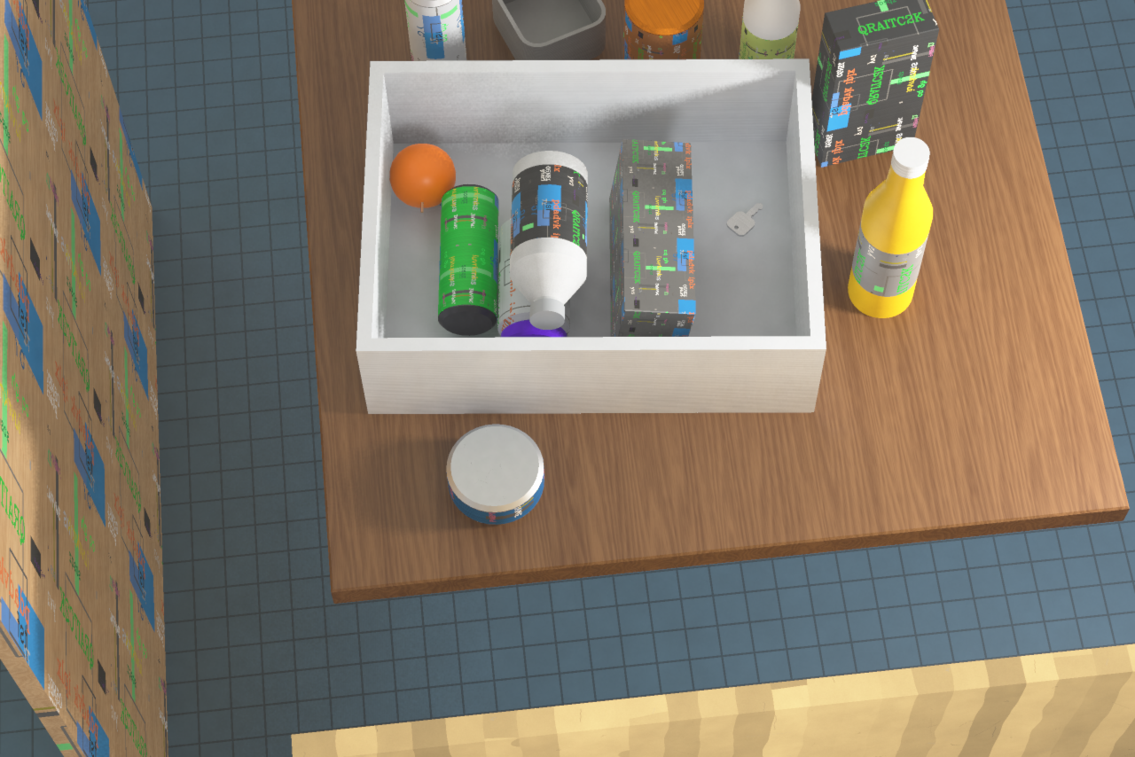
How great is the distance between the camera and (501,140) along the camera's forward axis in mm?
2176

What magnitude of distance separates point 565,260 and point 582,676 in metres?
0.986

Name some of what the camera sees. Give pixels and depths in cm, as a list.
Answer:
- box (871, 78): 205.3 cm

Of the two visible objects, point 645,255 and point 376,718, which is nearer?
point 645,255

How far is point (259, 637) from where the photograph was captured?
286.1 centimetres

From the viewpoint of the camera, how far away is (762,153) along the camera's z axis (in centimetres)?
217.2

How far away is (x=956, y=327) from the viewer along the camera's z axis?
208.7cm

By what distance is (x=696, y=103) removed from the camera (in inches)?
83.50

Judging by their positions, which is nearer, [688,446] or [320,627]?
[688,446]

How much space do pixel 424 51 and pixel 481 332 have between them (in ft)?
0.953

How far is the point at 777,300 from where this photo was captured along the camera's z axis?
2.098m

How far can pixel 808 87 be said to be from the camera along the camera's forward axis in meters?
2.066

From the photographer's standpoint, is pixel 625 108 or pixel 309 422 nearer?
pixel 625 108

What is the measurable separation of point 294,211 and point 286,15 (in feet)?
1.095

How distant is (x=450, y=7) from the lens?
2109 millimetres

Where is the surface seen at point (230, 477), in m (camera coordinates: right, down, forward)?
(-0.438, 0.128, 2.964)

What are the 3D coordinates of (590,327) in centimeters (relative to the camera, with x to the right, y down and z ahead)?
(2.1, -4.7, 208.7)

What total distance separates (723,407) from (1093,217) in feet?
4.149
